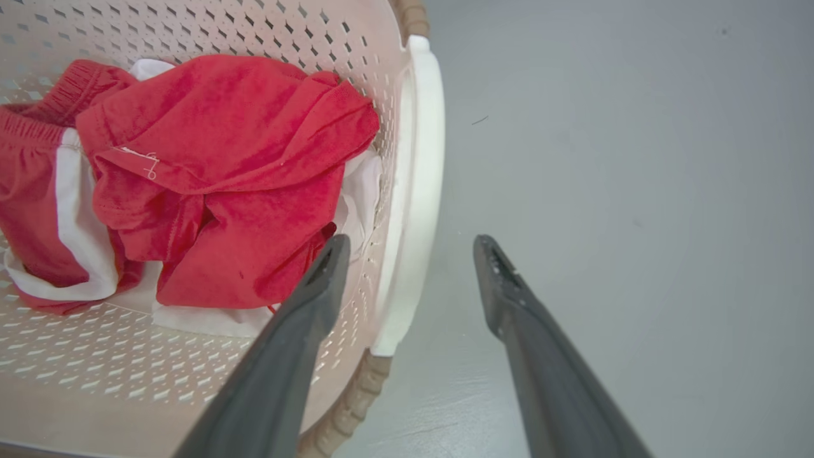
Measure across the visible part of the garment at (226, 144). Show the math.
Actual size: about 17.6 cm
Edge pixels: (219, 307), (230, 55)
Size in the image = sqrt((230 - 219)^2 + (307 - 55)^2) = 252 px
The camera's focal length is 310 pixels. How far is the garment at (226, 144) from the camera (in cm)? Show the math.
Distance from the camera = focal length * actual size / size in the image = 310 * 17.6 / 252 = 21.7 cm
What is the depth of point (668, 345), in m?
0.269
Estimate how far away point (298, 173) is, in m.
0.205
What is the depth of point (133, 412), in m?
0.136
